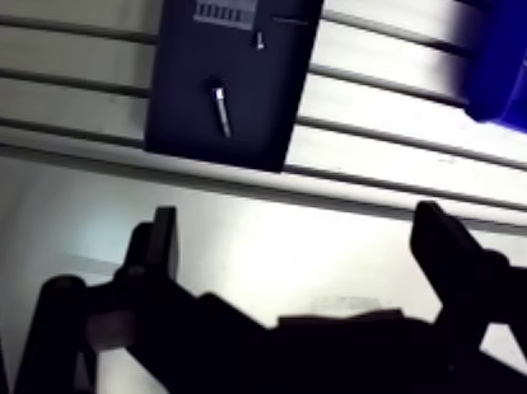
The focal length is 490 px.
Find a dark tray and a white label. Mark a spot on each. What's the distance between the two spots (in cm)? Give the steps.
Dark tray: at (183, 81), depth ~ 42.3 cm
White label: at (229, 3), depth ~ 39.2 cm
Difference across the image ~ 7.4 cm
Depth difference = 42.3 - 39.2 = 3.1 cm
Straight-line distance = sqrt(difference across the image**2 + depth difference**2) = sqrt(7.4**2 + 3.1**2) = 8.0 cm
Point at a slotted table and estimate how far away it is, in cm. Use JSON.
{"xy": [57, 57], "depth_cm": 41.9}
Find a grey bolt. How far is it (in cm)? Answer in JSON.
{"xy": [222, 107], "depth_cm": 42.1}
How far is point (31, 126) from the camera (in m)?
0.452
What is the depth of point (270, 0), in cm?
39.1
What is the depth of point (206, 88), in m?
0.425
